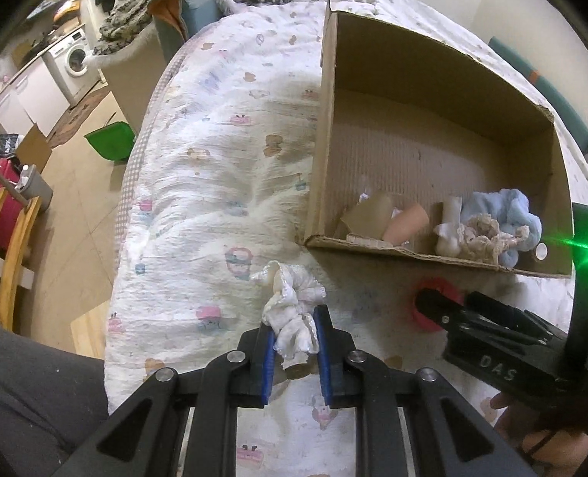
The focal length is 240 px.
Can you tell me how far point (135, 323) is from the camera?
149mm

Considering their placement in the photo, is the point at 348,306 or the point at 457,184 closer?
the point at 348,306

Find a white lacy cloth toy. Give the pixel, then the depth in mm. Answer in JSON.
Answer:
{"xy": [290, 310], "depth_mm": 106}

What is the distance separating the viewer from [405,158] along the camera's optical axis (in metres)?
0.214

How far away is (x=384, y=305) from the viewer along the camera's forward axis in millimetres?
179

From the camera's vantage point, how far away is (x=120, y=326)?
146 mm

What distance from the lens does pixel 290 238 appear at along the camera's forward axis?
0.196 metres

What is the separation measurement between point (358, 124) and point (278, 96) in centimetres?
12.4

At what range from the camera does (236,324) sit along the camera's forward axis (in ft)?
0.542

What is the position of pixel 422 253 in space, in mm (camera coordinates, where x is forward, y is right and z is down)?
(198, 120, 13)

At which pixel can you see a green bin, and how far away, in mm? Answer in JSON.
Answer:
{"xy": [110, 142], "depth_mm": 729}

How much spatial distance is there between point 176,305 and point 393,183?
221 mm

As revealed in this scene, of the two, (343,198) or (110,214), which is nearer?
(343,198)

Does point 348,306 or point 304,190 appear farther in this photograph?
point 304,190

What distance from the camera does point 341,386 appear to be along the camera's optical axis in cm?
6.7

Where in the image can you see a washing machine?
(74, 61)

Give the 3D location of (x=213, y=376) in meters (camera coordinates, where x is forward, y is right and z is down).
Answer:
(0.065, -0.027, 0.046)

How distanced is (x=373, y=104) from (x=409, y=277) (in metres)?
0.185

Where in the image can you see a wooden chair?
(14, 253)

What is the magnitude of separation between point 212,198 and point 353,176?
133 mm

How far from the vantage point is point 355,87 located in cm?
21.3

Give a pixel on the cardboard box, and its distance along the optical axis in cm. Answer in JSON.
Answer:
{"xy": [325, 142], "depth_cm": 10.8}

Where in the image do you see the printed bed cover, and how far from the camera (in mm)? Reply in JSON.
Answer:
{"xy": [206, 203], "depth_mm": 208}
